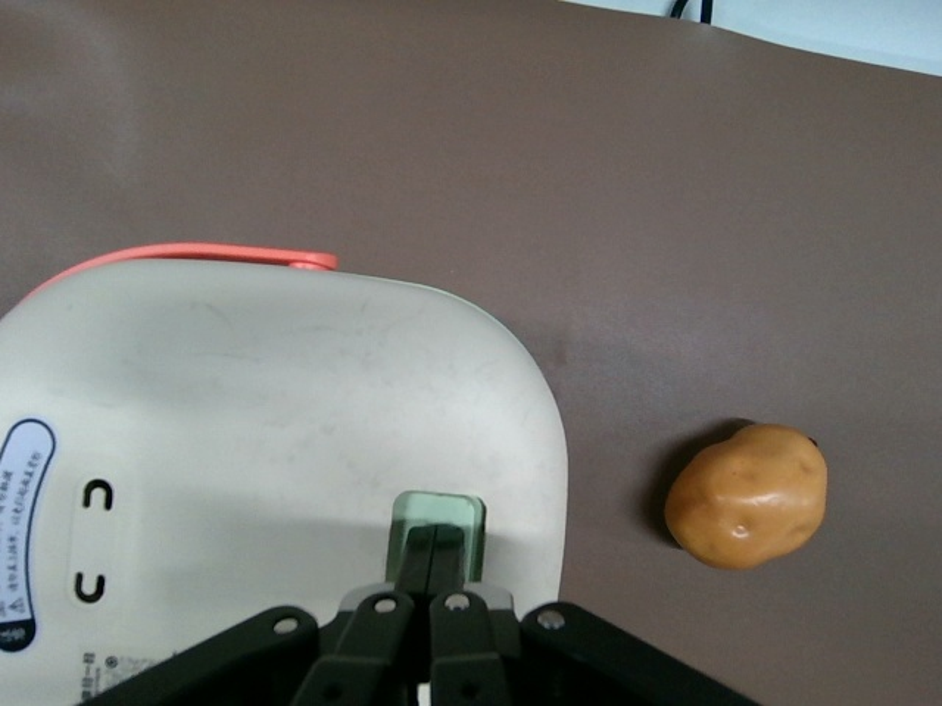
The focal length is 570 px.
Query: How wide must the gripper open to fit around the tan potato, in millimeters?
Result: Roughly 90 mm
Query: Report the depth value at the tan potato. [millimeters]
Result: Roughly 289 mm
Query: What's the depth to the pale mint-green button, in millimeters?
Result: Roughly 153 mm
